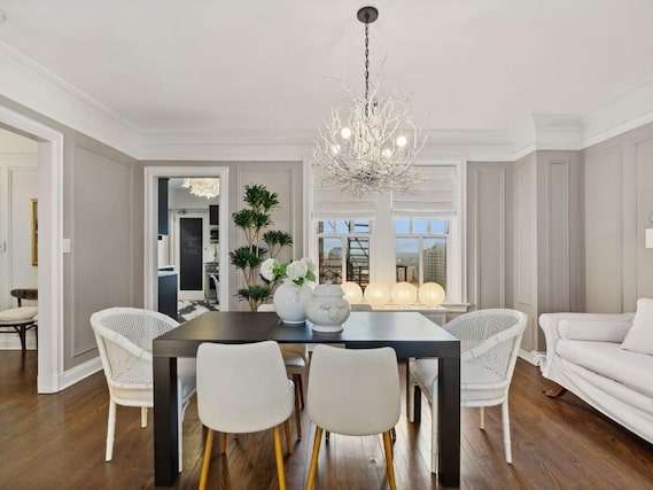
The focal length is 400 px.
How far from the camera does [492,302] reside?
16.0 ft

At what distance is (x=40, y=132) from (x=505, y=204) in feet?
15.8

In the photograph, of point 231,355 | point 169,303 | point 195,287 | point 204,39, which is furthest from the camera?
point 195,287

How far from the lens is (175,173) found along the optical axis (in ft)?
16.4

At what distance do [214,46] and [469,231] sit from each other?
353 cm

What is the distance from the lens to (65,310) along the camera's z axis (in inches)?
145

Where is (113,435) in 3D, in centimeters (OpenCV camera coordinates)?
(-124, 111, 236)

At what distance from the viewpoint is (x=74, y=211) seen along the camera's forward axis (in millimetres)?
3792

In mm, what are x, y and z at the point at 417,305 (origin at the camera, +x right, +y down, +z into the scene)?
(1111, 745, 4822)

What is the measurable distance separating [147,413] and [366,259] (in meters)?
3.00

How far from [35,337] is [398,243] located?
4629mm

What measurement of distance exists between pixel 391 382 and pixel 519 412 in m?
1.86

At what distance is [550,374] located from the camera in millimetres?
3311

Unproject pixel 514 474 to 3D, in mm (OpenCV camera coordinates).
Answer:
(1048, 1278, 2174)

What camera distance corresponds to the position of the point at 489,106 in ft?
12.8

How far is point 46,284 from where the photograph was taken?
3.53 metres

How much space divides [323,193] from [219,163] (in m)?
1.34

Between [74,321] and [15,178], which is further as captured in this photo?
[15,178]

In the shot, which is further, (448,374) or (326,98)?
(326,98)

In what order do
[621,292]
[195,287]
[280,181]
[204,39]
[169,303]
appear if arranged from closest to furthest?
1. [204,39]
2. [621,292]
3. [280,181]
4. [169,303]
5. [195,287]

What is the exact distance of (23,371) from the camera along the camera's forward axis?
4109 mm

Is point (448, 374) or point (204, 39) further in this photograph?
point (204, 39)

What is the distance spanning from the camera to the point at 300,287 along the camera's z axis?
7.83ft
